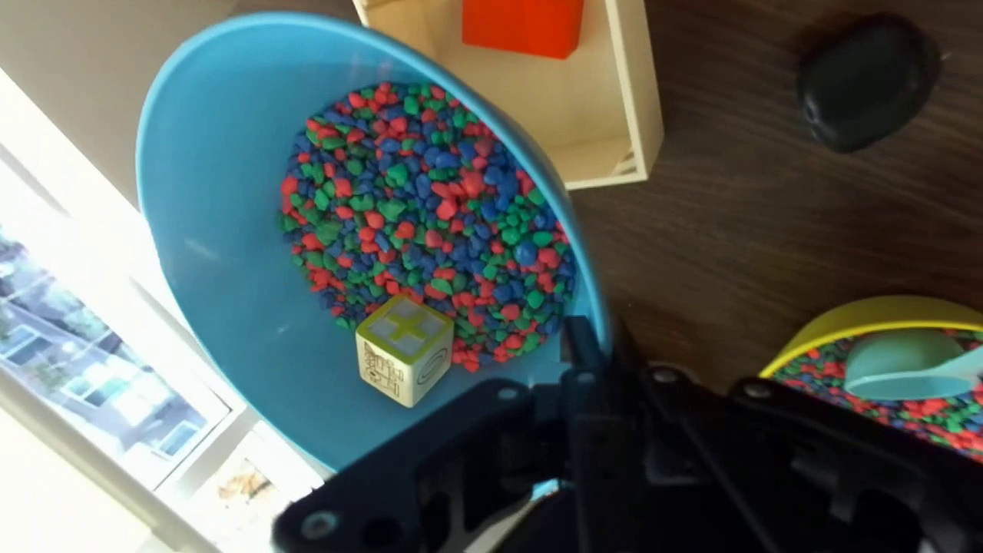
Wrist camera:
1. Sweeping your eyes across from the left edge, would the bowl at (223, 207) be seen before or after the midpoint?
before
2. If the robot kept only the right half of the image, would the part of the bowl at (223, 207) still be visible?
no
